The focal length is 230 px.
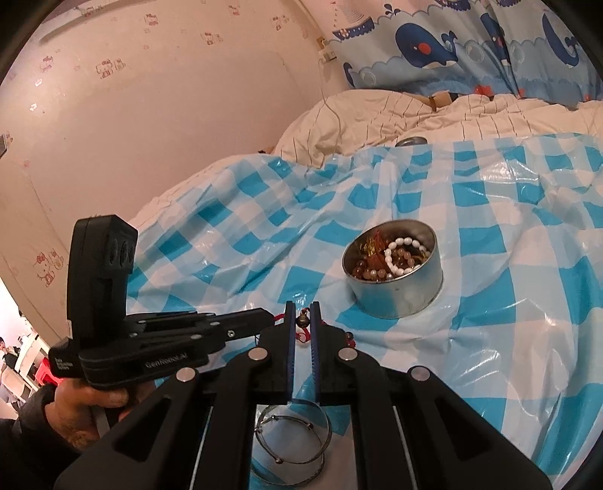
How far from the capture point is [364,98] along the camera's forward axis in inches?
33.25

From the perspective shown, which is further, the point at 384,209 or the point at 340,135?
the point at 340,135

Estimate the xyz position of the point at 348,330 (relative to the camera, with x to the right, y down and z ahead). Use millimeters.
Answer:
(42, 71, 201)

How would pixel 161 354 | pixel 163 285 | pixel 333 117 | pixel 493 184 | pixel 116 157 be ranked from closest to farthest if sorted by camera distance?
pixel 161 354 → pixel 493 184 → pixel 163 285 → pixel 116 157 → pixel 333 117

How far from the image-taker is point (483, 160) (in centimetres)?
33.1

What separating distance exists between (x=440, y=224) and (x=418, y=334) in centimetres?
16.9

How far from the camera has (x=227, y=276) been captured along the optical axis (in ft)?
1.160

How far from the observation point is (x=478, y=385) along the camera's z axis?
0.344ft

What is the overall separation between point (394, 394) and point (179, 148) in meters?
0.930

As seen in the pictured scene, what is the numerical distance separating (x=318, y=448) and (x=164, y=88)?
107.9 cm

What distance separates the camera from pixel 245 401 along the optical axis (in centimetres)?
5.6

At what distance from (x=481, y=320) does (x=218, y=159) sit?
94.8 cm

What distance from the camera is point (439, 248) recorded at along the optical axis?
0.235 m

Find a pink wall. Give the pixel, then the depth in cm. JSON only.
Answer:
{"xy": [150, 113], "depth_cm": 60.3}

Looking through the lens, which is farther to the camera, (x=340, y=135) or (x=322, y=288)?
(x=340, y=135)

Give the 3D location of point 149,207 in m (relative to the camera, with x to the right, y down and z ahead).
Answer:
(-0.380, -0.112, 0.475)

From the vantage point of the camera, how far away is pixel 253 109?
2.991 feet

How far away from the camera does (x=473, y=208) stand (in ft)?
0.829
